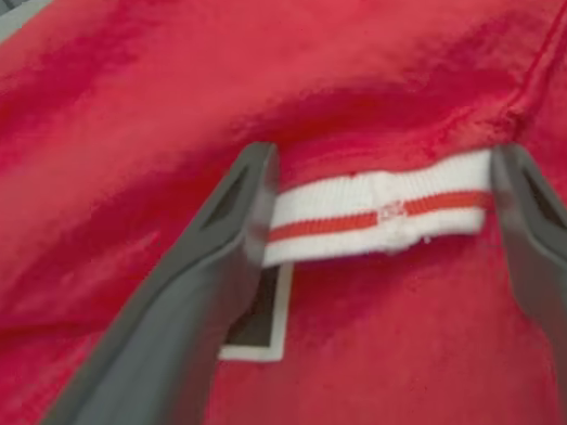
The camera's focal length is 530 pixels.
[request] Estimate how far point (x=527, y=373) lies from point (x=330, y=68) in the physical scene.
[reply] 6.8 centimetres
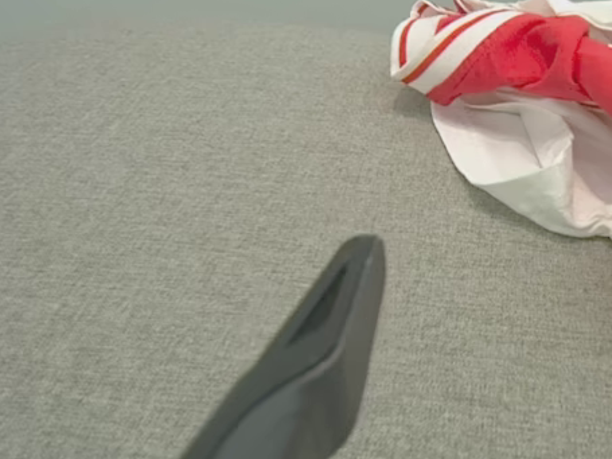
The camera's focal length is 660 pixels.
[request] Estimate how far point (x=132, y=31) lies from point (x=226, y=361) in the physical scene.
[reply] 26.6 centimetres
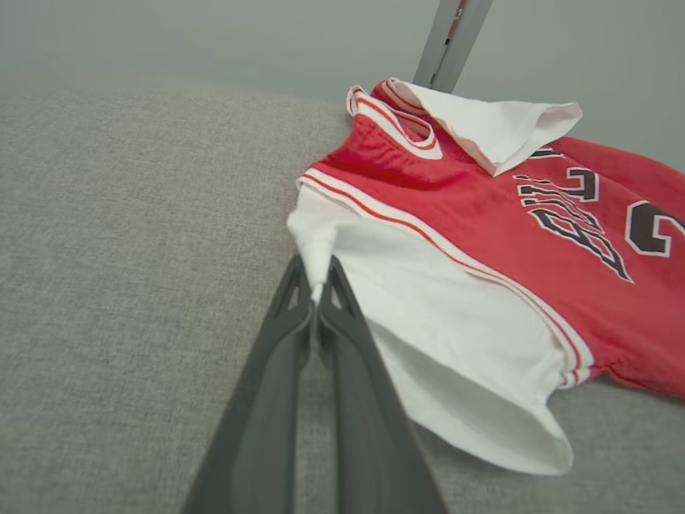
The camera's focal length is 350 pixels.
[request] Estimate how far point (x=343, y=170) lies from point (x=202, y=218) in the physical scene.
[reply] 9.4 centimetres
